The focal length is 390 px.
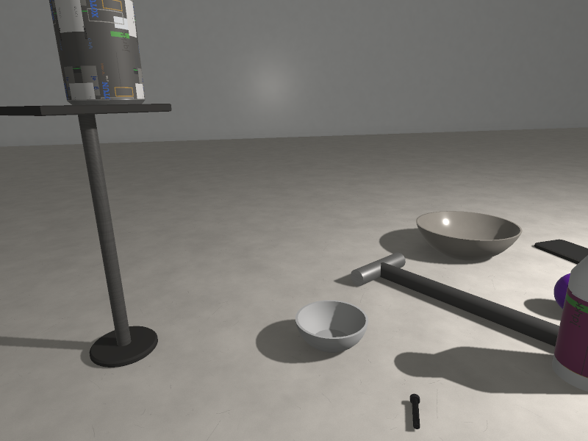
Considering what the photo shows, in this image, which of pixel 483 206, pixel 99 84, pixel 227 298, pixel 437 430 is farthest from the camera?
pixel 483 206

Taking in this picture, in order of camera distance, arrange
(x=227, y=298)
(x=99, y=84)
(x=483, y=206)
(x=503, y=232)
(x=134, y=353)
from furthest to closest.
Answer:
1. (x=483, y=206)
2. (x=503, y=232)
3. (x=227, y=298)
4. (x=134, y=353)
5. (x=99, y=84)

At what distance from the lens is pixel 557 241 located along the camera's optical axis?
0.769m

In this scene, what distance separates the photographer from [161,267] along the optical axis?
702 millimetres

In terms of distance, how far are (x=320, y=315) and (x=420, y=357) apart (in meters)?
0.128

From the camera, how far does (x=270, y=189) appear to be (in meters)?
1.315

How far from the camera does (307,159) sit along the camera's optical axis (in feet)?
6.522

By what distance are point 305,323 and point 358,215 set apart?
549mm

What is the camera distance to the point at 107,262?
430 mm

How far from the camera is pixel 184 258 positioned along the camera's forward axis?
74.1 centimetres

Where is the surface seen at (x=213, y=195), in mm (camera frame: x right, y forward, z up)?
(-257, 1246, 81)

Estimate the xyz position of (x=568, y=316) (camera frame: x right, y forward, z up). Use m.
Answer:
(0.277, 0.393, -0.097)

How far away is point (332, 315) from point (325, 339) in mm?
78

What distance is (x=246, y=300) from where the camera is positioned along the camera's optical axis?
57.9 centimetres

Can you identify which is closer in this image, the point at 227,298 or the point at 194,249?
the point at 227,298

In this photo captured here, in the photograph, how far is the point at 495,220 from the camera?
0.769 m

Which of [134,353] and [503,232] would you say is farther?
[503,232]

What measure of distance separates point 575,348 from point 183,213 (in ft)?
2.901

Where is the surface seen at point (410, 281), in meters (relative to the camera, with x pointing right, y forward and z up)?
(0.176, 0.589, -0.093)

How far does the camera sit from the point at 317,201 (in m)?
1.140

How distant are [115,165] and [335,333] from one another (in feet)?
5.729

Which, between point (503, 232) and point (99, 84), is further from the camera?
point (503, 232)

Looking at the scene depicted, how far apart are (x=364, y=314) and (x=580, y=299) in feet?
0.712
